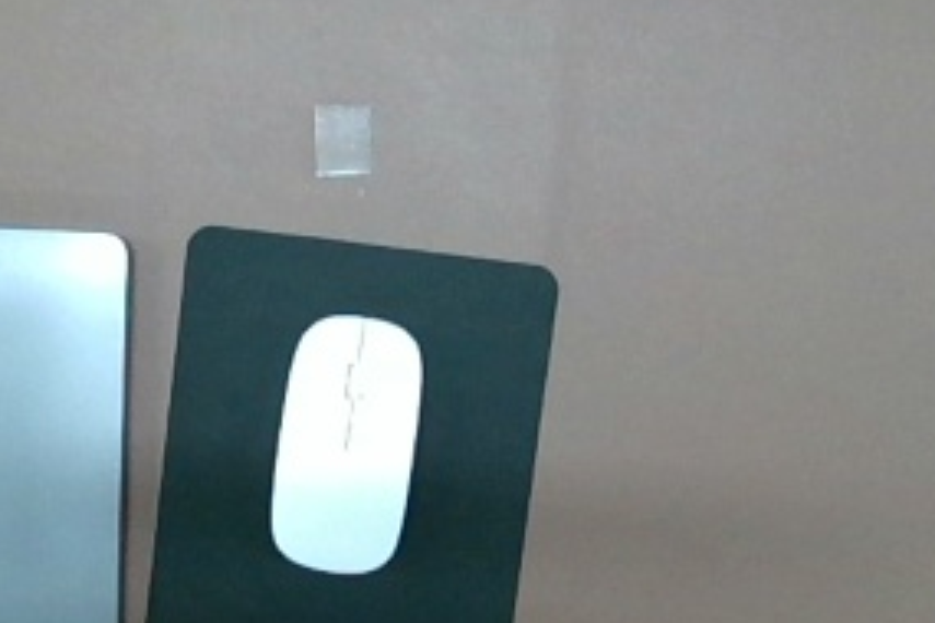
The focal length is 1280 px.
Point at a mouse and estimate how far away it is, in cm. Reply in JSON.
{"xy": [349, 401], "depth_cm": 56.2}
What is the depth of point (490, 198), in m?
0.56
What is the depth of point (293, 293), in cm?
55.9
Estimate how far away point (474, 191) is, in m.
0.56
